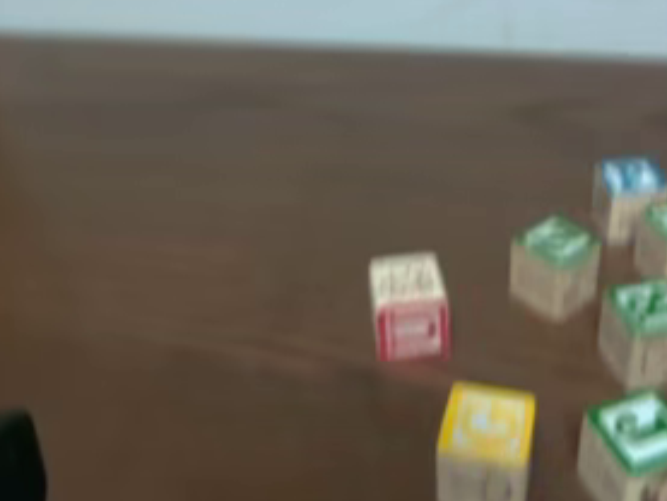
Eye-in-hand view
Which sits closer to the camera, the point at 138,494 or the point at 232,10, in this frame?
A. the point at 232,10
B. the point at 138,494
B. the point at 138,494
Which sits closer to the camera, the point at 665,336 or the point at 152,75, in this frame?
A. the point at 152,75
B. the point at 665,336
B. the point at 665,336
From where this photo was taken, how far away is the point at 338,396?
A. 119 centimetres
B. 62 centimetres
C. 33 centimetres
C. 33 centimetres
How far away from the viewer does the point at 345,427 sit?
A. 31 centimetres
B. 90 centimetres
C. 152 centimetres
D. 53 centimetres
A. 31 centimetres
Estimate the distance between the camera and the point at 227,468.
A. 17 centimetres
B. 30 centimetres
B. 30 centimetres
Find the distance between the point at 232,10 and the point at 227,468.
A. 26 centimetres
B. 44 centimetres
B. 44 centimetres
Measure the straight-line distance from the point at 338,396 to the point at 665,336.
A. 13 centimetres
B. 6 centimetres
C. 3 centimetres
A. 13 centimetres
